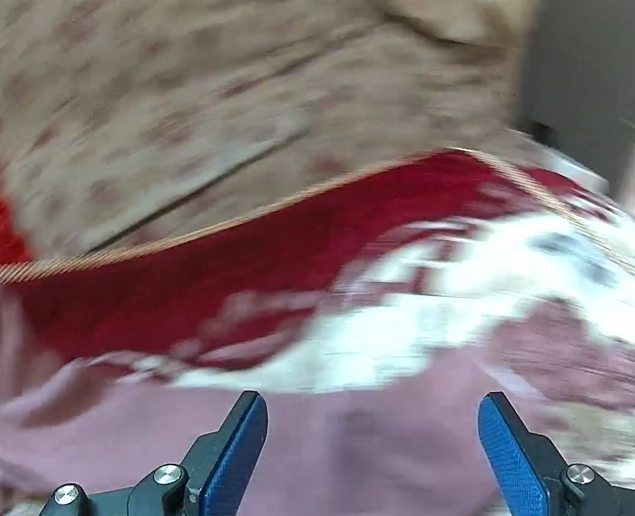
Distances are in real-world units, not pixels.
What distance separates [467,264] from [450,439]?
0.418 feet

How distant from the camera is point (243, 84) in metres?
0.442

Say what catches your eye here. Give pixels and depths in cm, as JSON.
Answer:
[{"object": "outstretched sleeve", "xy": [364, 455], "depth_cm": 18.1}]

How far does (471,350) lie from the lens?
0.206m

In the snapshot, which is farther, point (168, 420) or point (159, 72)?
point (159, 72)

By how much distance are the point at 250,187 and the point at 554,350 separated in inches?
13.35

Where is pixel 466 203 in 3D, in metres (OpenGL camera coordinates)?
(0.124, 0.048, -0.298)

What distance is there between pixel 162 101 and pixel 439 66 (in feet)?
1.256

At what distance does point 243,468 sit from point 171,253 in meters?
0.281

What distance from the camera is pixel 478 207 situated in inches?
11.46

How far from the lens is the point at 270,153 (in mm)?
419

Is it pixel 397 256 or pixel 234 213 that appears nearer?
pixel 397 256

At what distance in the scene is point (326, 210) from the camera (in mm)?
348

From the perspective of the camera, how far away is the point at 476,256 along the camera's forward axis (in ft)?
0.835

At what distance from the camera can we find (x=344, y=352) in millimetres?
259

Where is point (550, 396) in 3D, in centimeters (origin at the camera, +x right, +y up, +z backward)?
(12.2, -7.1, -16.1)

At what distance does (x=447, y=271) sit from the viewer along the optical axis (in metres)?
0.256

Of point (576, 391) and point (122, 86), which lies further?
point (122, 86)
